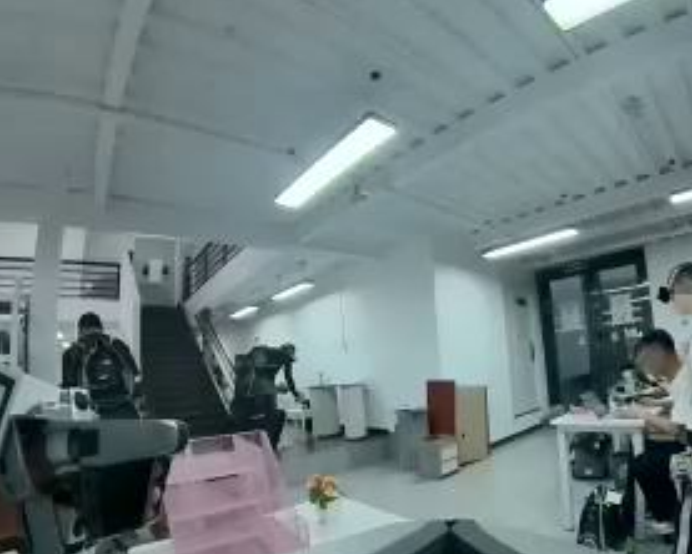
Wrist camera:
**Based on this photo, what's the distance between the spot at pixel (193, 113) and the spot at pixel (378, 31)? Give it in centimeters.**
About 132.7cm.

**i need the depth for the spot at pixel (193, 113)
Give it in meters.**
I'd say 2.512m.

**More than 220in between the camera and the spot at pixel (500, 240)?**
no

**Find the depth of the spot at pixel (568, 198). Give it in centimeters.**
361.7cm, roughly.

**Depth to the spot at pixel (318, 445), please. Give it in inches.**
I'd estimate 177.6in.

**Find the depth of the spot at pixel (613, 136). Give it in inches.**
Roughly 97.0in from the viewpoint.

